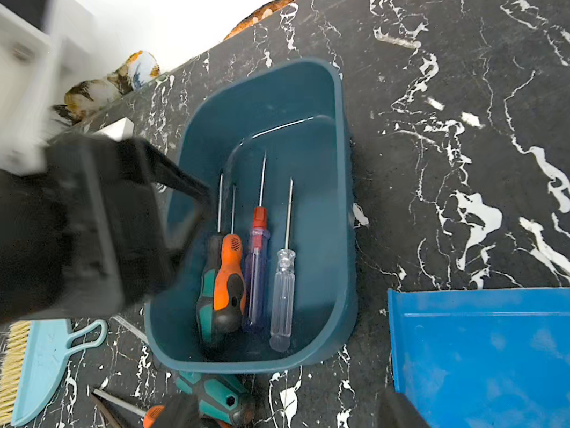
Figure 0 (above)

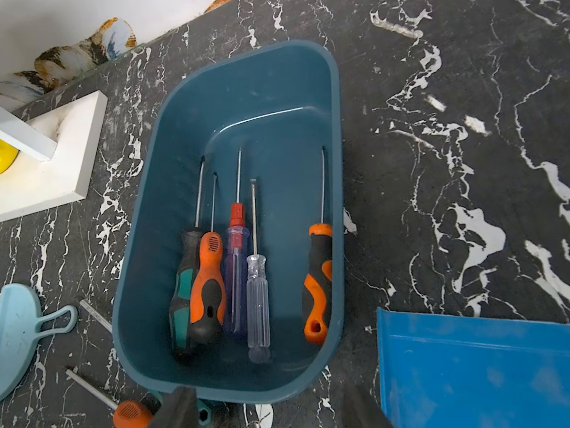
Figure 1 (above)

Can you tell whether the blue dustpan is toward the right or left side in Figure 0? right
